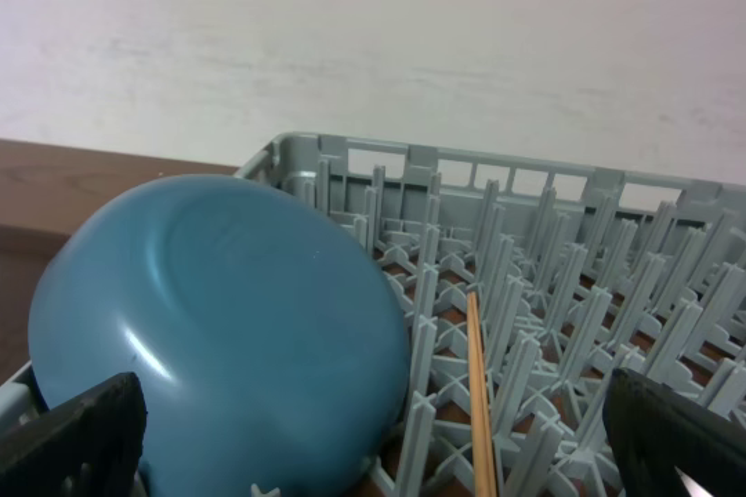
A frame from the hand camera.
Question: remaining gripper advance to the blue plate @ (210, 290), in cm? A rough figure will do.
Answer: 10 cm or so.

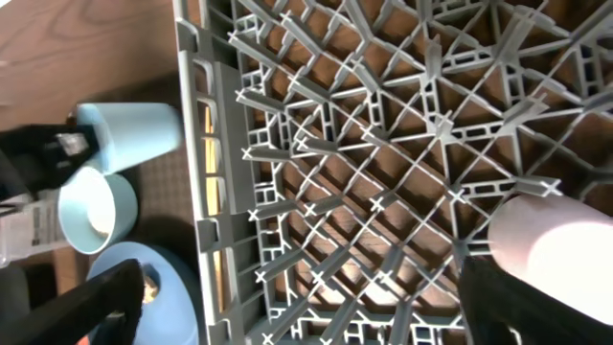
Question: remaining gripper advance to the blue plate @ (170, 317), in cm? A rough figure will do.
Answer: 23 cm or so.

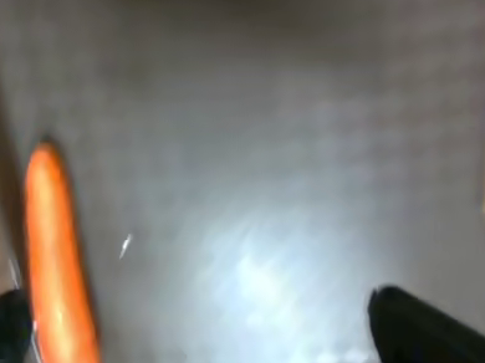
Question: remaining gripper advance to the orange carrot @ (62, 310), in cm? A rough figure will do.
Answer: 9 cm or so.

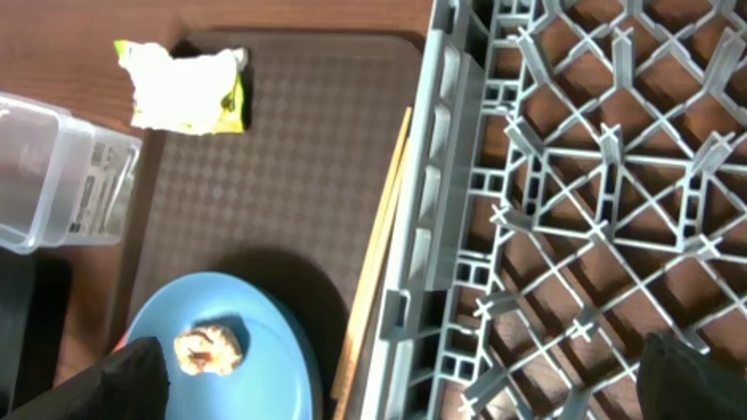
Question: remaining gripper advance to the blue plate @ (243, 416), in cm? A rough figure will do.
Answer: 25 cm or so.

